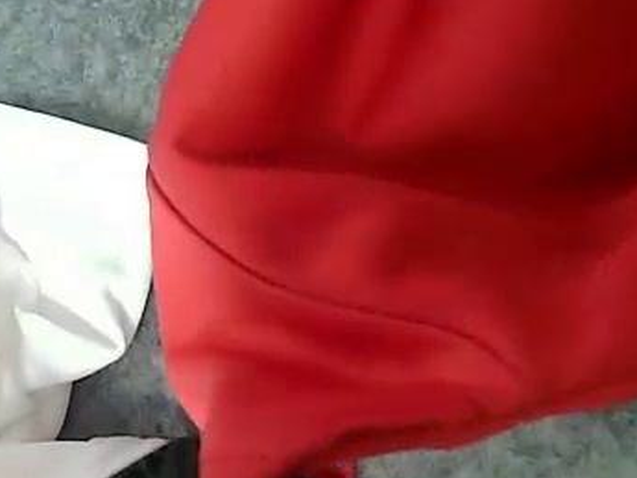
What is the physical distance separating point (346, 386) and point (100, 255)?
90mm

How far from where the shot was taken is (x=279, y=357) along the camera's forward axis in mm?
131

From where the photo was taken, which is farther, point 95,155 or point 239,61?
point 95,155

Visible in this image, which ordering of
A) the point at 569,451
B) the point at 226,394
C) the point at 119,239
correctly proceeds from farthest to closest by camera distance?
the point at 119,239, the point at 569,451, the point at 226,394

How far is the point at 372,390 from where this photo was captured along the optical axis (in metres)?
0.131

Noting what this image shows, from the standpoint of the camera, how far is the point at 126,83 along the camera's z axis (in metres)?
0.205

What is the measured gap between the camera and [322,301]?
0.134 meters

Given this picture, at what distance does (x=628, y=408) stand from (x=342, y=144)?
8.2cm

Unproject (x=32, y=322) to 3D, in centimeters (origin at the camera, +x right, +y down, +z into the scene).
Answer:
(-6.9, 2.0, 19.6)

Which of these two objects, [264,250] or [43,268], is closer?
[264,250]

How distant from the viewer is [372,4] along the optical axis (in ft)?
0.469

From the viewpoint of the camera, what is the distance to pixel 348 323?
0.134m

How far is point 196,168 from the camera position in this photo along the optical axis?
0.465 feet

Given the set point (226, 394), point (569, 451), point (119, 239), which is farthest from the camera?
point (119, 239)

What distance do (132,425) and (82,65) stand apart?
3.58 inches

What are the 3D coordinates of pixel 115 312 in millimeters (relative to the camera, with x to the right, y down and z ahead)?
(-48, 17, 195)

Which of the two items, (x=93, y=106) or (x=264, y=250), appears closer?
(x=264, y=250)

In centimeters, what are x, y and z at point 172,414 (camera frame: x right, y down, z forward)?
(-3.6, 4.3, 20.2)

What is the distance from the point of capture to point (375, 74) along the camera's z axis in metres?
0.143

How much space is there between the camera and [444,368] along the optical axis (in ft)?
0.436

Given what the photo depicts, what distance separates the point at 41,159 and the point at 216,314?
92 millimetres

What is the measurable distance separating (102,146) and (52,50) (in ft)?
0.105

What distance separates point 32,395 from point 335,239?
104 millimetres
